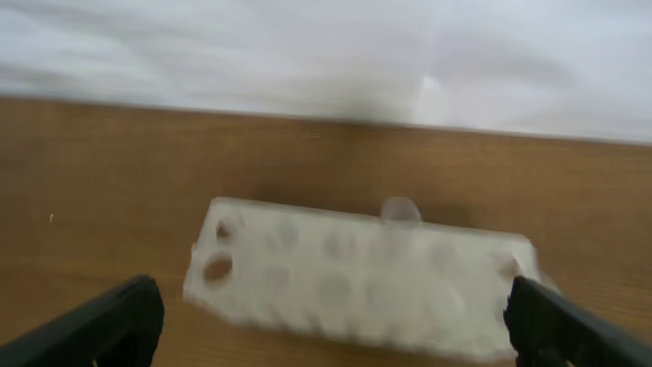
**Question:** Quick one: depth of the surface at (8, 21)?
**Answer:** Approx. 30.9 cm

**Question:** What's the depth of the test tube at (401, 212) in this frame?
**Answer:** Approx. 30.0 cm

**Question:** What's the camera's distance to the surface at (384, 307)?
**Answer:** Approx. 18.6 cm

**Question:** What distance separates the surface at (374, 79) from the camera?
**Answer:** Approx. 30.3 cm

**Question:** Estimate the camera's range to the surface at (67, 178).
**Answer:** Approx. 33.6 cm

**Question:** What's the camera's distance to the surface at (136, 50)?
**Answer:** Approx. 31.5 cm

